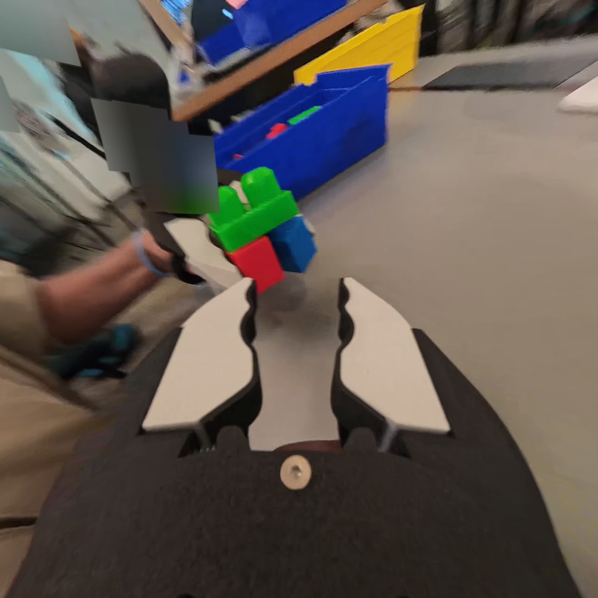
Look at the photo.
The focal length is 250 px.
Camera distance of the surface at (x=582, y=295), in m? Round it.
I'd say 0.18 m.
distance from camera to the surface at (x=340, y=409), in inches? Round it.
Estimated at 3 in.
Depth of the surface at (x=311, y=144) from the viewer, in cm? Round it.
It's about 37 cm away.
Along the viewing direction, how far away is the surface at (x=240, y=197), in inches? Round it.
I'd estimate 9 in.
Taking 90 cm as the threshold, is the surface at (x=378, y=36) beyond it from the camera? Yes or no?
no
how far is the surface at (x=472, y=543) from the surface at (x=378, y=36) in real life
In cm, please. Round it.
Estimated: 81 cm.
